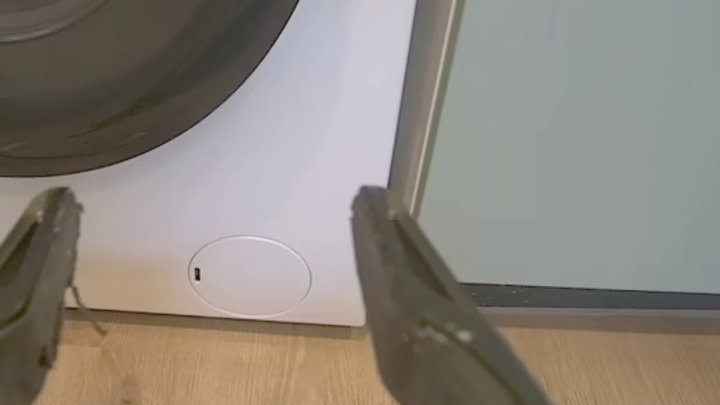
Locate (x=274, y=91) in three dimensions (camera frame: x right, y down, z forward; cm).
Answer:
(-6.3, -8.1, 50.1)

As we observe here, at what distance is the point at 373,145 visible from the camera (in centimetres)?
54.8

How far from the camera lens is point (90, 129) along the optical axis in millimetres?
464

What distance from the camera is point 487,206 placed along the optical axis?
0.620m

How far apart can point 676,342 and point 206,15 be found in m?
0.598

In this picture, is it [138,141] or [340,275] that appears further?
[340,275]

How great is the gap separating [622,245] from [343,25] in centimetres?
34.2

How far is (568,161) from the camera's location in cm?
59.5

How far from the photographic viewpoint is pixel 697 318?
81.0 centimetres

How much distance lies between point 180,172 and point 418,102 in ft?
0.643

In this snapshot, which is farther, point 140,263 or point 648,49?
point 140,263

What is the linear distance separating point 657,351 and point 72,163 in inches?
23.50

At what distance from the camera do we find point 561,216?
637 millimetres

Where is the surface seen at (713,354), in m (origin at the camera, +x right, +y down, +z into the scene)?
(0.337, 0.143, 0.778)

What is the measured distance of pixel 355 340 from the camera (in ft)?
2.369

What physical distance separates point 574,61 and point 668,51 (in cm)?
6.5

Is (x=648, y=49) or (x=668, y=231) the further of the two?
(x=668, y=231)

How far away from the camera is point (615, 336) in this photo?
2.555ft

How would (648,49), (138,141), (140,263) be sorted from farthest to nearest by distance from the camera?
1. (140,263)
2. (648,49)
3. (138,141)

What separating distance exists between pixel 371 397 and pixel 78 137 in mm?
370

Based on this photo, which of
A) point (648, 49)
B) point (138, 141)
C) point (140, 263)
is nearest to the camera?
point (138, 141)

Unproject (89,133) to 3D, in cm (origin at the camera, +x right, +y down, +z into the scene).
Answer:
(-19.4, -4.7, 46.6)

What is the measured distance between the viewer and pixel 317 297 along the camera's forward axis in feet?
2.197
